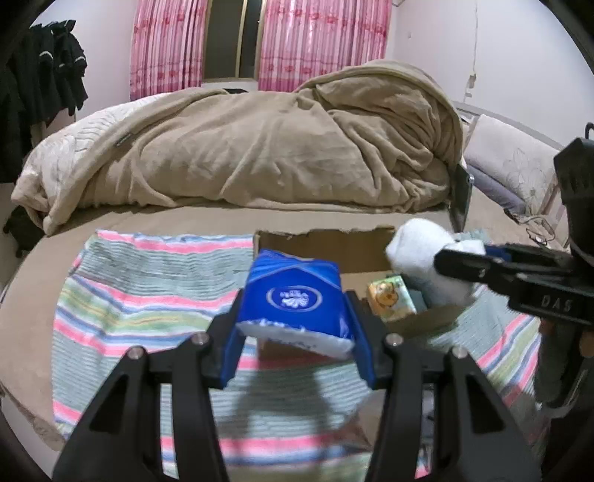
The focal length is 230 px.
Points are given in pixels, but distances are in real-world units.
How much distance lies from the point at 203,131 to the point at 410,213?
55.1 cm

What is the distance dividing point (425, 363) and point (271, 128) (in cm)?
48.1

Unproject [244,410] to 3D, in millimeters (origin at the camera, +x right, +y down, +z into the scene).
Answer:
(-42, 141, 145)

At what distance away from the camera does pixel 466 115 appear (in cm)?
132.6

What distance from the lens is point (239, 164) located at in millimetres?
415

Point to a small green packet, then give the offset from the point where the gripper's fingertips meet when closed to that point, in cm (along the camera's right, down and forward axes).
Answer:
(390, 297), offset (10.5, 2.8, 10.0)

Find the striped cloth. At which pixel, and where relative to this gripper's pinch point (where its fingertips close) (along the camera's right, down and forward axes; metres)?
[149, 282], offset (-0.197, 0.023, 0.127)

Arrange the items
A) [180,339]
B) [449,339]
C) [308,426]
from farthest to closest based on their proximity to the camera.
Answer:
1. [449,339]
2. [180,339]
3. [308,426]

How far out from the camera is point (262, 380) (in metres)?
0.177

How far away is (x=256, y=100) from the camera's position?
0.569 metres

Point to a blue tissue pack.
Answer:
(293, 297)

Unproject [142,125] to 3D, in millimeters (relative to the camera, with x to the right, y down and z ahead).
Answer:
(-341, -255, 374)

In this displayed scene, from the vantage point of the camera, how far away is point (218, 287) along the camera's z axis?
0.274 metres

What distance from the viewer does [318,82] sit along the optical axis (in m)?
0.573

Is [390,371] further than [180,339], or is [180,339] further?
[180,339]

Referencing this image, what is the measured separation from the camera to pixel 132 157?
0.351 m

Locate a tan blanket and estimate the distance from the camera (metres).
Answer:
(260, 148), 0.421 metres

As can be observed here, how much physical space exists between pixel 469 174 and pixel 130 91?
322.8 cm

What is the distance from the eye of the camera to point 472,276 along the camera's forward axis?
0.113 meters

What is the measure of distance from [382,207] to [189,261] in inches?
18.05

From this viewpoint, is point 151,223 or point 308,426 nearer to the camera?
point 308,426
